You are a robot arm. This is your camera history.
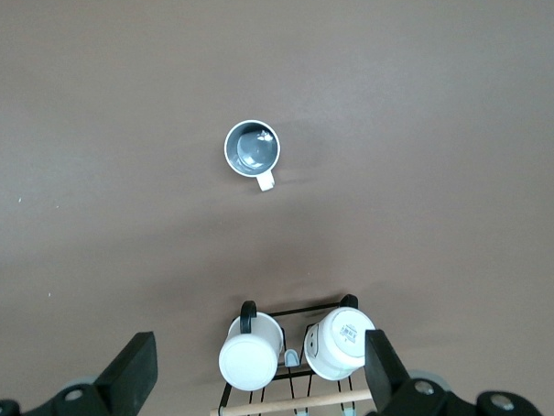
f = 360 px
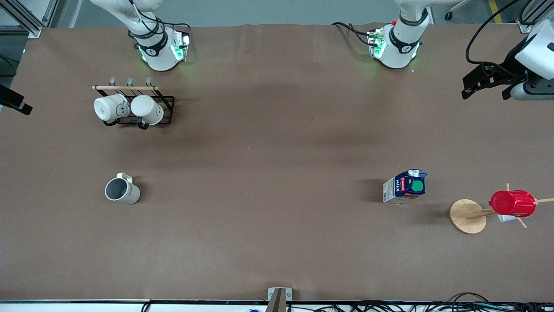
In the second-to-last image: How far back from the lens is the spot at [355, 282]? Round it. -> 25in.
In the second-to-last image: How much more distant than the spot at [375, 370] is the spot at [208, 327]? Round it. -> 22in.
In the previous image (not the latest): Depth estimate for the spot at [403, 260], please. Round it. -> 25in.
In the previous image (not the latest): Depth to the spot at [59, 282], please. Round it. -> 27in.
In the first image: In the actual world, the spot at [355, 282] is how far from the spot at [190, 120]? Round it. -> 16in.
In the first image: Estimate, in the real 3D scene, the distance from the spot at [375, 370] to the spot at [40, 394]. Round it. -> 33in.
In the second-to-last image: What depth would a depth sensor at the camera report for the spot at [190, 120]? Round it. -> 24in.
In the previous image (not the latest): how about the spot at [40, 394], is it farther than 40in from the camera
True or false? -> False.
